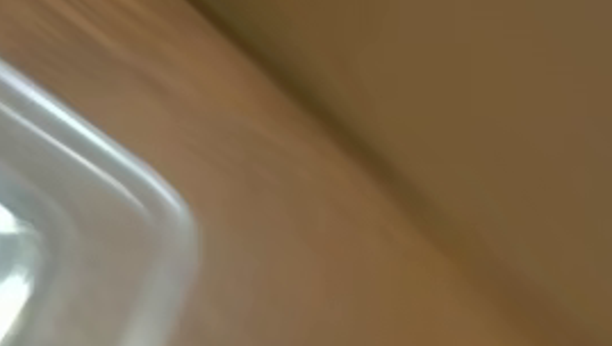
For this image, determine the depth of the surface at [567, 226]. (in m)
0.368
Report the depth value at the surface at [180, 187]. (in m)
0.330
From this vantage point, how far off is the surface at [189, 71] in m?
0.338
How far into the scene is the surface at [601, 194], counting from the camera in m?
0.333
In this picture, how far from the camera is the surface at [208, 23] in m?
0.345
